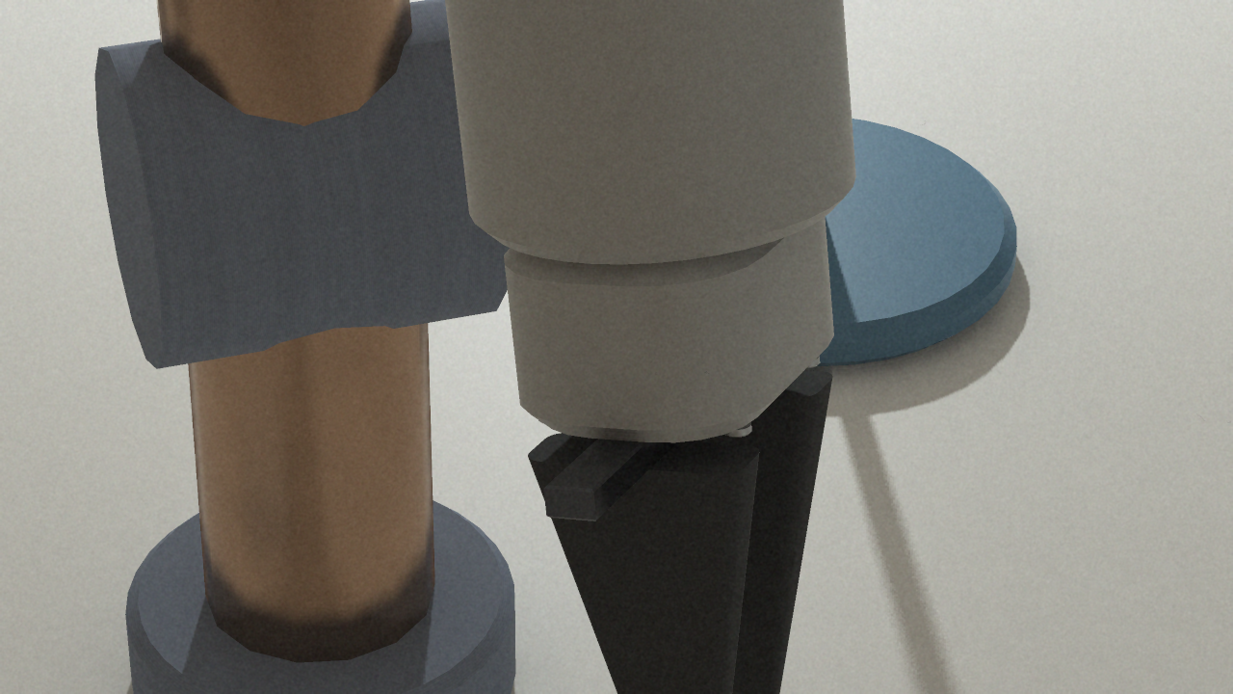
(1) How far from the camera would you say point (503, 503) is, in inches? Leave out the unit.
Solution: 45.8
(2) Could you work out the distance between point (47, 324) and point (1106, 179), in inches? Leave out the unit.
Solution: 15.8
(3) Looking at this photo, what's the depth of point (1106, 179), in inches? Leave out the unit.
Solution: 52.4
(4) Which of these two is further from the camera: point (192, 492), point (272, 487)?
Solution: point (192, 492)
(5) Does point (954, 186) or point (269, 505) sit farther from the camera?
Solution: point (954, 186)
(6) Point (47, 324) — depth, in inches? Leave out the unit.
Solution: 49.0
